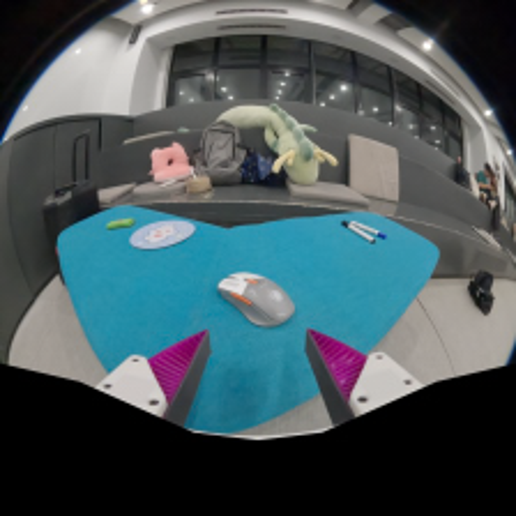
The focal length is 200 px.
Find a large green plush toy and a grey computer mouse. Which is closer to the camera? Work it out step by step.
Large green plush toy: pixel (300, 157), depth ≈ 100.9 cm
Grey computer mouse: pixel (259, 298), depth ≈ 27.1 cm
Depths: 27.1 < 100.9
Closer to the camera: grey computer mouse
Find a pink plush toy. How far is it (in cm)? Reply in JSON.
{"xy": [169, 164], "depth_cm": 125.9}
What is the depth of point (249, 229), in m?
0.582
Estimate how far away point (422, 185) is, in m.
1.275
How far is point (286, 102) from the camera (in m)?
1.501
